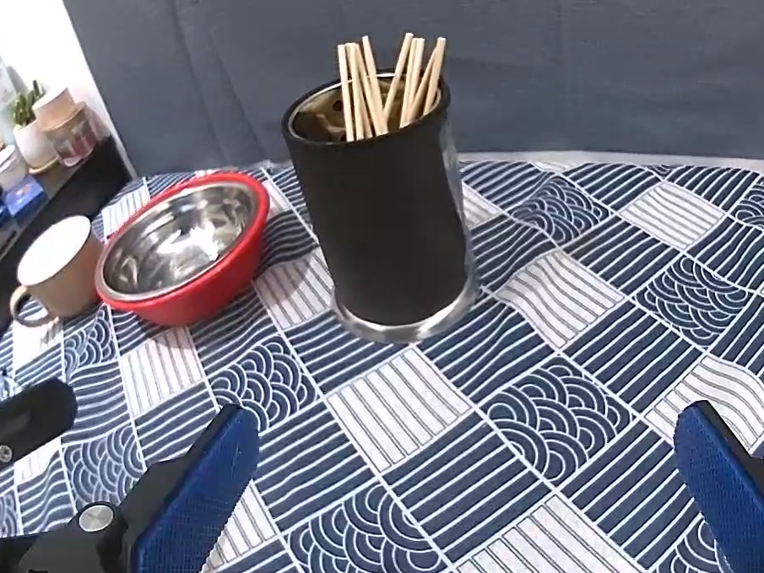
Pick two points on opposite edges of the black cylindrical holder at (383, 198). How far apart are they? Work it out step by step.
True size ≈ 9.9 cm
Edges: (310, 221), (461, 199)
Apparent size = √((461 − 310)² + (221 − 199)²) = 153 px
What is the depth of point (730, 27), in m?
0.381
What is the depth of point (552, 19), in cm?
41.4
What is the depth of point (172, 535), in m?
0.070
